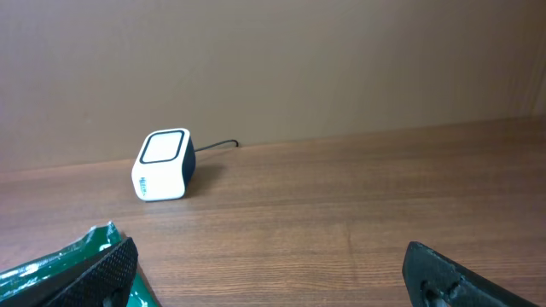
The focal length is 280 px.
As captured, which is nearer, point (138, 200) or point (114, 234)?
point (114, 234)

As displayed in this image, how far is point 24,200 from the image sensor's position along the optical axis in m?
0.545

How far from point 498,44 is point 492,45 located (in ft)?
0.036

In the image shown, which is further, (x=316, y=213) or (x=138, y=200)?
(x=138, y=200)

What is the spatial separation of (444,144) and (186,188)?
0.488 meters

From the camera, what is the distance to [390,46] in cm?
53.2

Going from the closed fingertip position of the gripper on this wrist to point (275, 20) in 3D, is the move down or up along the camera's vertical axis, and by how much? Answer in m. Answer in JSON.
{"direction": "up", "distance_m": 0.284}

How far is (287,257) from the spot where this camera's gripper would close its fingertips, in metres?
0.249

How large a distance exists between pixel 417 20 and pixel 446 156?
257 millimetres

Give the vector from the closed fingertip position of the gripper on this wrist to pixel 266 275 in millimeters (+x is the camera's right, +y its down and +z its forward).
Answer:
(-4, 102, 213)

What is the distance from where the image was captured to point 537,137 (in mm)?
497

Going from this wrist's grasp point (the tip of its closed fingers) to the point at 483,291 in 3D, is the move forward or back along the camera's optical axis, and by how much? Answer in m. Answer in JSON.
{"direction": "back", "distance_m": 0.033}

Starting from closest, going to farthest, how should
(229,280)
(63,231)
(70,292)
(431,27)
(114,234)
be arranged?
(70,292) → (229,280) → (114,234) → (63,231) → (431,27)

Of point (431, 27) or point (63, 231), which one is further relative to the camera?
point (431, 27)

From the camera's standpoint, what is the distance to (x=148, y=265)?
34.4cm

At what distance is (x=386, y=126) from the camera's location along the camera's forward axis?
60.5cm

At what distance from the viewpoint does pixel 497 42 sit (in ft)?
1.705

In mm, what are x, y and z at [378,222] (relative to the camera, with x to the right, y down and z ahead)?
(140, 91, 359)

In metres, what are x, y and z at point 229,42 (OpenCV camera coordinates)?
(-0.081, -0.216, 0.540)

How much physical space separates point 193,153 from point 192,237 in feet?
0.634

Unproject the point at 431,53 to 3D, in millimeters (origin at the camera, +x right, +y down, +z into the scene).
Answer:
(312, -193, 533)

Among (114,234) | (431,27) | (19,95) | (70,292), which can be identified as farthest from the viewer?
(19,95)

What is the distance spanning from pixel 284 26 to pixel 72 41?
0.427m

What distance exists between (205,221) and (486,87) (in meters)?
0.604

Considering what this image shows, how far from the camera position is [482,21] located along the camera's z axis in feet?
1.658

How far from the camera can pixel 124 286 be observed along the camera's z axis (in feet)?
0.287

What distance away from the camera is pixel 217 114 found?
60.9 centimetres
